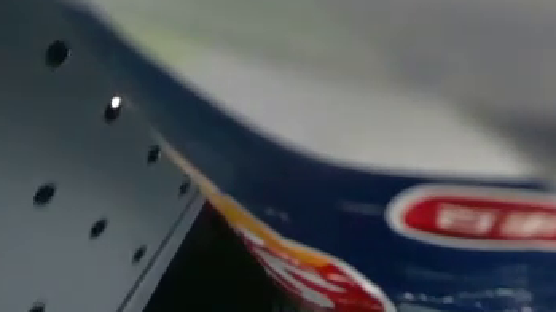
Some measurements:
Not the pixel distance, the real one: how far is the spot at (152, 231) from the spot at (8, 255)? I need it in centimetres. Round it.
Roughly 5 cm in a straight line.
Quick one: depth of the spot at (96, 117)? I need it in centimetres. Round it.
Roughly 14 cm from the viewpoint.
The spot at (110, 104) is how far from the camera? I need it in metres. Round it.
I'd say 0.14 m.
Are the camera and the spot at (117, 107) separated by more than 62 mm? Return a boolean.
true
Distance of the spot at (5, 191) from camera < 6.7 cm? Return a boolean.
false
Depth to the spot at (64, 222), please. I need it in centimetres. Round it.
Roughly 14 cm.
